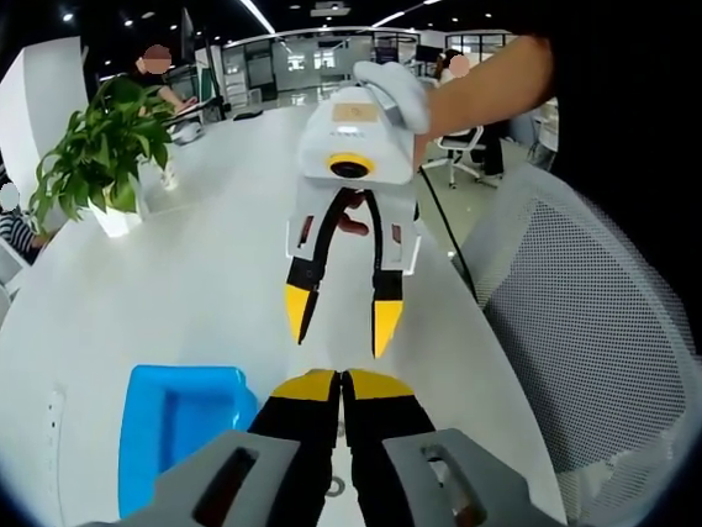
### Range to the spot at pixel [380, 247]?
0.191 meters

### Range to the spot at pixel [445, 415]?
0.192 meters

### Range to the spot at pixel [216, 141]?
0.899 meters

